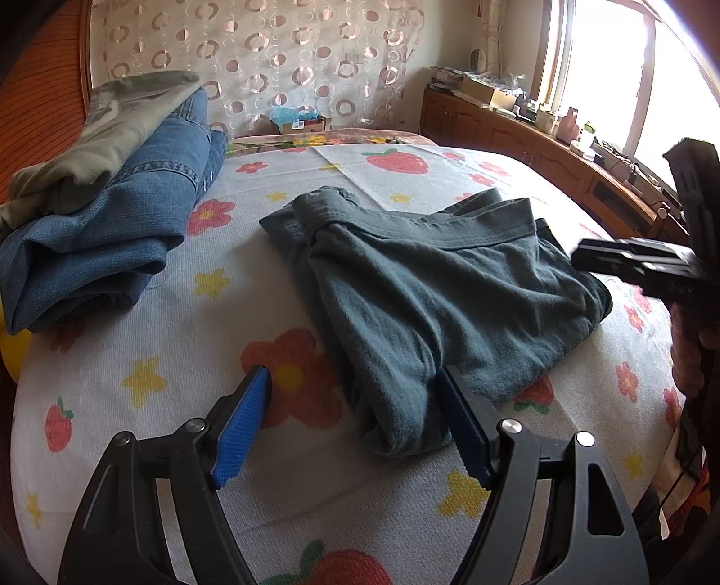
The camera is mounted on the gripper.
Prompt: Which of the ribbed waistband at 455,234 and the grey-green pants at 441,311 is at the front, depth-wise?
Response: grey-green pants

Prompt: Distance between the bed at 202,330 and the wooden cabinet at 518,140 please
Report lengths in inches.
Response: 67.1

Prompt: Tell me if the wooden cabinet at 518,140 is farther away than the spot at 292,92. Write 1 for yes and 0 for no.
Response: 0

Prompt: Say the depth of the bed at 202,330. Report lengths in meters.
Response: 0.137

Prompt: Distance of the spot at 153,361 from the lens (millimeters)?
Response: 121

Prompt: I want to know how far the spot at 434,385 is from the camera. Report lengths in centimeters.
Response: 10.5

